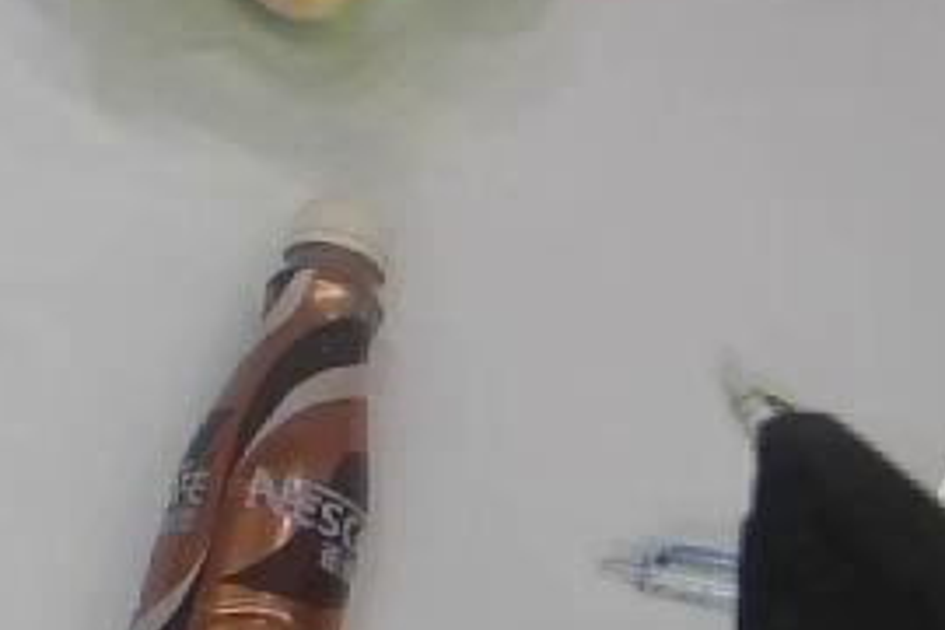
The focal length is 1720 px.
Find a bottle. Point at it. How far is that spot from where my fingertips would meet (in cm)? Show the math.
Where the fingertips would meet: at (329, 538), depth ≈ 12.0 cm
Bottle: at (278, 498), depth ≈ 47.8 cm
Ahead = object depth - fingertip depth = 47.8 - 12.0 = 35.8 cm
Right of the fingertips ≈ -0.7 cm
Down from the fingertips ≈ 8.3 cm
Total distance = √(ahead² + right² + down²) = √(35.8² + (-0.7)² + 8.3²) = 36.8 cm
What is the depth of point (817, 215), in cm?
59.1
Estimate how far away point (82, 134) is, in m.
0.589
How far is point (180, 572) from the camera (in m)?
0.473
